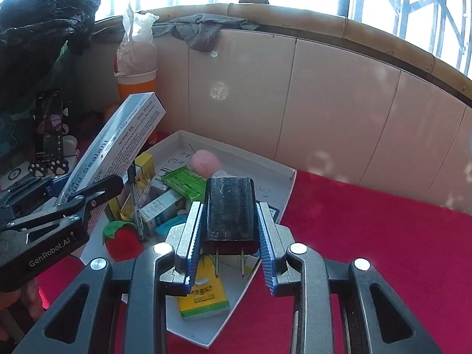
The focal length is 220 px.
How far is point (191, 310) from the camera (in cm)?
17.7
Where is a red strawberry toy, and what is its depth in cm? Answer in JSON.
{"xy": [123, 240], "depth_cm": 21.7}
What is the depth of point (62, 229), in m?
0.093
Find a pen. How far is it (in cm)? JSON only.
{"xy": [134, 201], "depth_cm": 26.5}
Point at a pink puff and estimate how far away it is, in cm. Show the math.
Location: (204, 162)
Opposite edges: (193, 171), (215, 156)
Size in pixels = √((215 - 193)² + (171 - 156)²) = 27 px
Real size ≈ 4.1 cm
Distance from the camera = focal length × real size / size in pixels = 220 × 4.1 / 27 = 33.4 cm
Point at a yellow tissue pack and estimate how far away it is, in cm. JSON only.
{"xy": [204, 295], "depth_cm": 19.0}
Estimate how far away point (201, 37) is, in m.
0.334
